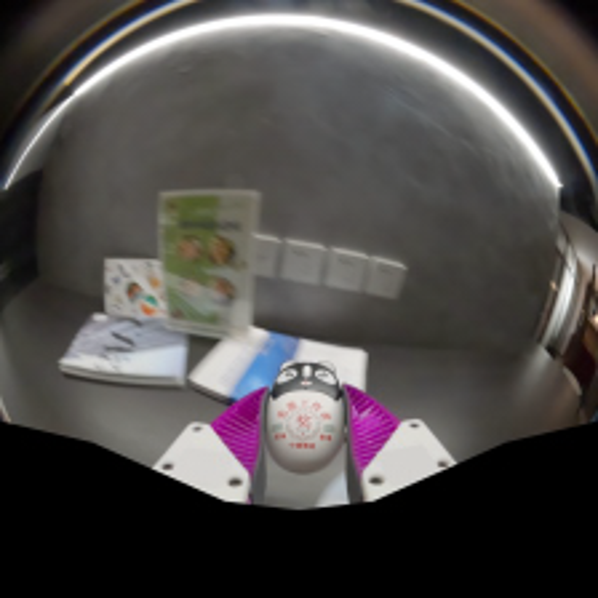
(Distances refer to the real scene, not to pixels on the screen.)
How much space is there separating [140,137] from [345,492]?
853 mm

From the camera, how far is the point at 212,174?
445mm

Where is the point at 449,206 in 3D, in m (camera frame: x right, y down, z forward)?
(0.391, -0.237, 0.479)

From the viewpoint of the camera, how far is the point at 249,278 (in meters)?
0.46

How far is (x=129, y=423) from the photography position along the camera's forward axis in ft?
0.82

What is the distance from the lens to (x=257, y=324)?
23.25 inches

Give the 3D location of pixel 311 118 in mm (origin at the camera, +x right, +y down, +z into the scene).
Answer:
(26, -398, 403)

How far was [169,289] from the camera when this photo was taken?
18.50 inches

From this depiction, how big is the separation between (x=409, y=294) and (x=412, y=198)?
0.817 feet

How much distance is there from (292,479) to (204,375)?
9.18 inches

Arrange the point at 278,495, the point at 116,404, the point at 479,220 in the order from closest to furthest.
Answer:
the point at 278,495, the point at 116,404, the point at 479,220

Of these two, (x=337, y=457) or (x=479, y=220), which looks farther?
(x=479, y=220)

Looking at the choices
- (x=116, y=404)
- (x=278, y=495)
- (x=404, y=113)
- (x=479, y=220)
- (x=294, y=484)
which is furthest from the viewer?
(x=479, y=220)

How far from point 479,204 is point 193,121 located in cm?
78.2

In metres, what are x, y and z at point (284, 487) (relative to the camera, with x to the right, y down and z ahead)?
(-0.020, 0.252, 0.233)

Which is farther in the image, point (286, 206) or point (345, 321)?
point (345, 321)

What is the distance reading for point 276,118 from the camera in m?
0.40

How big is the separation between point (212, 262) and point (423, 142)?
1.889 feet

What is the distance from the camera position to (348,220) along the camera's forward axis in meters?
0.50

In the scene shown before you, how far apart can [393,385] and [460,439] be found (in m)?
0.21

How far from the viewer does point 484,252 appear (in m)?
0.52

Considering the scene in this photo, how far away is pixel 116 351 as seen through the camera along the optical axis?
0.36 metres

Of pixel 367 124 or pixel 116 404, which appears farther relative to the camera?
pixel 367 124
